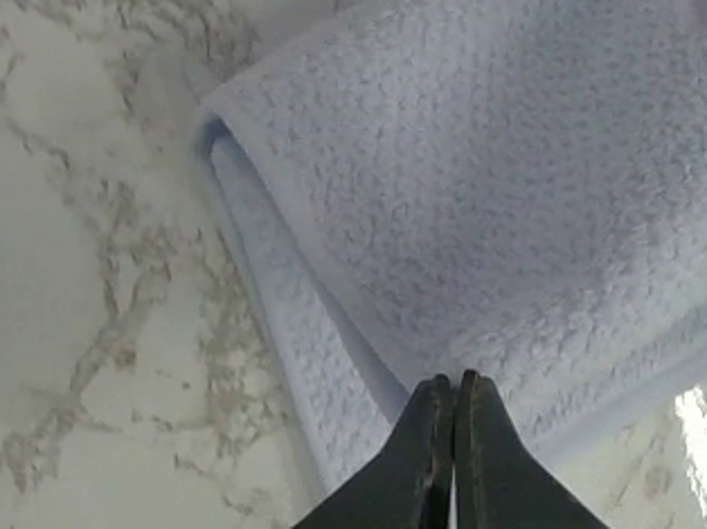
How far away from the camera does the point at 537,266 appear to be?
0.167 metres

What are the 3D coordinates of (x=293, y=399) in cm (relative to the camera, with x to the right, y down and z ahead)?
(-1.4, 3.4, 22.3)

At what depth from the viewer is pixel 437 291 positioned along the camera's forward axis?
0.568 feet

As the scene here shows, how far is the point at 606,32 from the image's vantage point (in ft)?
0.634

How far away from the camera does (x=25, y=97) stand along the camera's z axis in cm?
18.7

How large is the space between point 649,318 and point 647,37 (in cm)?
6.4

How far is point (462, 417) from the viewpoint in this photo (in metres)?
0.123

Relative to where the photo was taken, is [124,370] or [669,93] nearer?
[669,93]

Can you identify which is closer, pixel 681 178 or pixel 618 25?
pixel 681 178

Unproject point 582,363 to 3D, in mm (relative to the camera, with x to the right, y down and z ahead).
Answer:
(43, 18, 161)

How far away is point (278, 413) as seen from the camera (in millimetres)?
224

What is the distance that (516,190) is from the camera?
7.12 inches

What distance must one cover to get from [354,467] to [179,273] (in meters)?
0.070

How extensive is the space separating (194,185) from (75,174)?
25 millimetres

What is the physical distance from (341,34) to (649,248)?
8.0 cm

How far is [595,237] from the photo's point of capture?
16.6 cm

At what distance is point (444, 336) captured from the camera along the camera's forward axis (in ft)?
0.540

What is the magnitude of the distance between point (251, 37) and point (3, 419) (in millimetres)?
99

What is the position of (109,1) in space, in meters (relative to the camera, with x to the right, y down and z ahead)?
(-0.049, -0.054, 0.188)
